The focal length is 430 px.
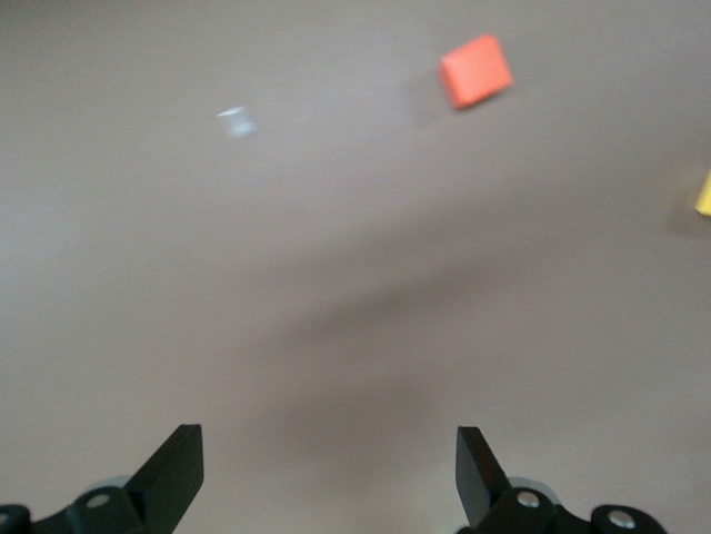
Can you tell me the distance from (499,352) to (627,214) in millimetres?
223

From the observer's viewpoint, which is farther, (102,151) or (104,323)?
(104,323)

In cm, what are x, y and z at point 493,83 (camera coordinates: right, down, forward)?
(13.6, -18.9, 43.0)

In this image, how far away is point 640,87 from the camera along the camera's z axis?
46.7 cm

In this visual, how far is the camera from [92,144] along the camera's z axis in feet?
1.619

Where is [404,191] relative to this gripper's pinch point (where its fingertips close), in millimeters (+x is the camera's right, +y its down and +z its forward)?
(64, -155, 337)

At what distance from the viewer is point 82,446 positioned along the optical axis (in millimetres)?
597

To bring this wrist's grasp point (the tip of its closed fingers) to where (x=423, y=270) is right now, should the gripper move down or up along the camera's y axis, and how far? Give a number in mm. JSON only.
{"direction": "up", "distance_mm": 63}

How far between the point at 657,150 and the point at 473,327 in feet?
0.950

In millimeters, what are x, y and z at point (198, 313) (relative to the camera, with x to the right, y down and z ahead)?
(-203, 52, 544)

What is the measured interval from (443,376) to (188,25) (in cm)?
50.8

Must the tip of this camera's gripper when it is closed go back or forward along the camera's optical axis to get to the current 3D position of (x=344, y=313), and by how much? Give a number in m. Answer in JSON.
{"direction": "forward", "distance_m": 0.376}

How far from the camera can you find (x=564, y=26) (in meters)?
0.453

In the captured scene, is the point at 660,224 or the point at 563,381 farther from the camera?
the point at 563,381

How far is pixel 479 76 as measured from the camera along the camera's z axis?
16.86 inches

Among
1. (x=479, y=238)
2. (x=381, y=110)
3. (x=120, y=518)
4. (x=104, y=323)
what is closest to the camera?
(x=120, y=518)

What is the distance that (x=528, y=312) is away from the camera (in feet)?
1.756

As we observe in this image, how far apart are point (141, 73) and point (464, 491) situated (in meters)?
0.521

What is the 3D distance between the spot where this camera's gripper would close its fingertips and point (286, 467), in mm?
493

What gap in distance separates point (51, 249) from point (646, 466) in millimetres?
832

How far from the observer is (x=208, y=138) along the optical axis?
19.28 inches

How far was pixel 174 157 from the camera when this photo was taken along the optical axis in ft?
1.627

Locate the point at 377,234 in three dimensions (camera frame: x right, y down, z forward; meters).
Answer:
(0.022, -0.045, 0.514)

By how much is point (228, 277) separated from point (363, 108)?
257 mm

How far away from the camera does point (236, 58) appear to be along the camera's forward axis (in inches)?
18.41

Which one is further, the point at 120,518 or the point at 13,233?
the point at 13,233

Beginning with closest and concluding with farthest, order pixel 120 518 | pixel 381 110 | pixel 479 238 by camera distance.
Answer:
pixel 120 518 → pixel 381 110 → pixel 479 238
